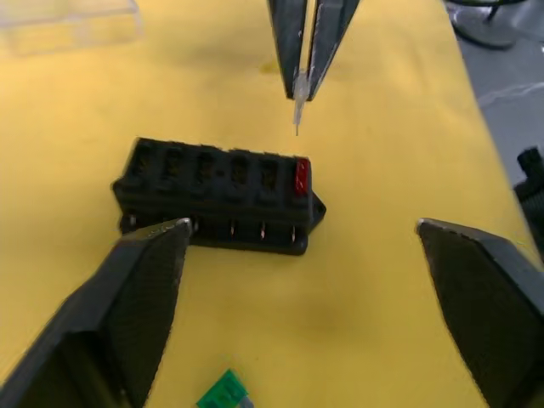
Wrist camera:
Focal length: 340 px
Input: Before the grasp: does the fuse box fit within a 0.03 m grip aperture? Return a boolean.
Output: False
